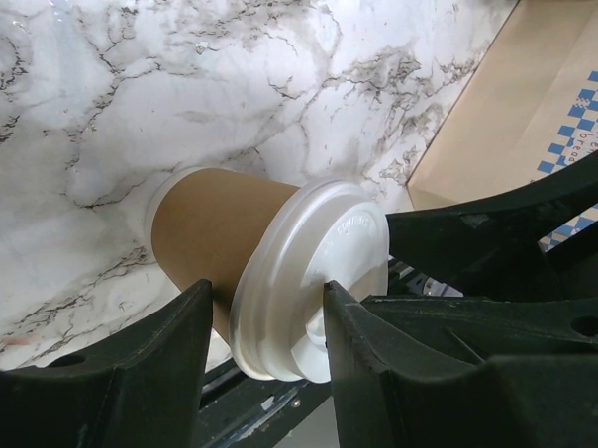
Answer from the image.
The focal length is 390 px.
Along the gripper's pointing direction, the white lid at x=328, y=235 lies ahead of the fingertips by 1.1 cm.
Relative to my fingers, the white lid at x=328, y=235 is on my right.
